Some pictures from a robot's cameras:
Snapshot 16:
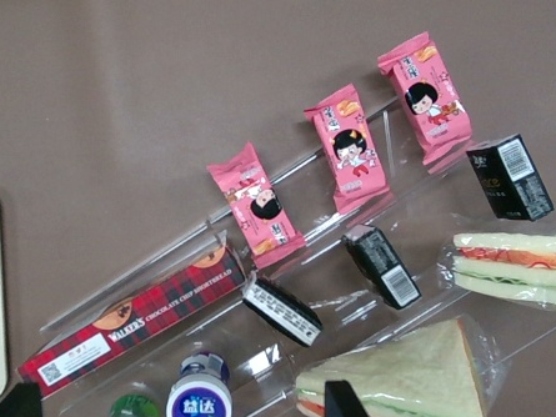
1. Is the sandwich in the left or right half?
right
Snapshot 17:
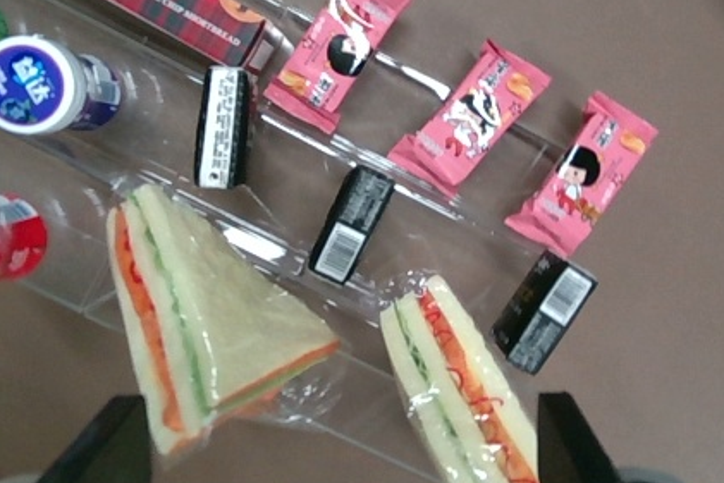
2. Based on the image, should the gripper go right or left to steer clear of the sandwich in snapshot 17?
right
